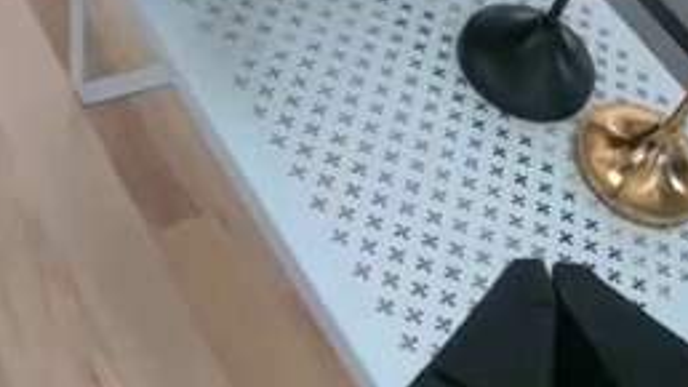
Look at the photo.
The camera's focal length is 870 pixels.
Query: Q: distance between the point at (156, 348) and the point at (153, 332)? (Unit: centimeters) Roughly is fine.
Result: ~1 cm
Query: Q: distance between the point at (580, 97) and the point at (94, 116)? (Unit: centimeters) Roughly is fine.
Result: ~29 cm
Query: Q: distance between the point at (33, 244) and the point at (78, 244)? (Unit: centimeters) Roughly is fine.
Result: ~2 cm
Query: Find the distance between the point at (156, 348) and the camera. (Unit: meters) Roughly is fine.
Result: ~0.46 m
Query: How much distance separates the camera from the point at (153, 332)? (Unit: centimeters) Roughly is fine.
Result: ~46 cm
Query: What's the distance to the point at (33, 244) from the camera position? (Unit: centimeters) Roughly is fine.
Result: ~48 cm
